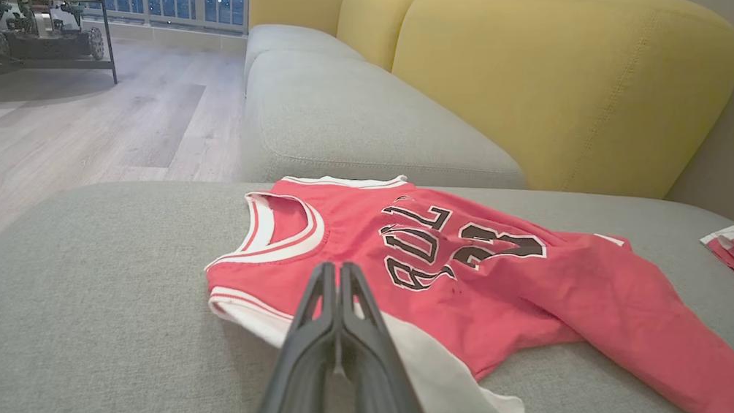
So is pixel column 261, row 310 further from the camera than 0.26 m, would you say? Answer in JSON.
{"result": false}
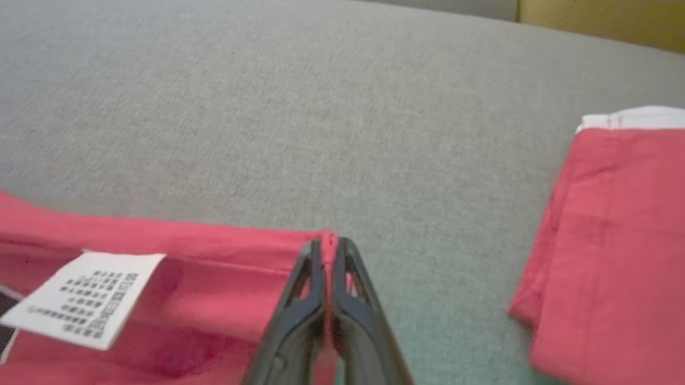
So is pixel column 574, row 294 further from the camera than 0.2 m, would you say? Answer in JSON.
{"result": false}
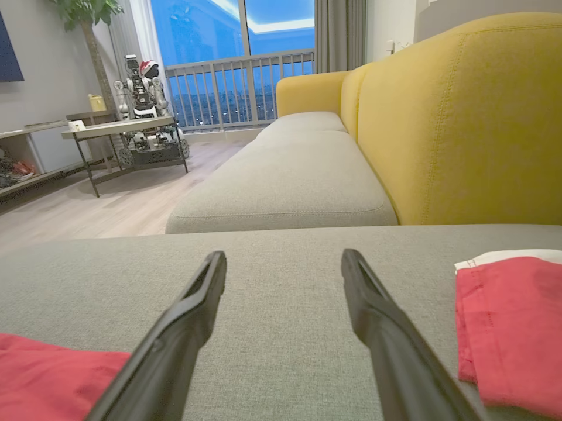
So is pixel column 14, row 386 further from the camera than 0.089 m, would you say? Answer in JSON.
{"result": true}
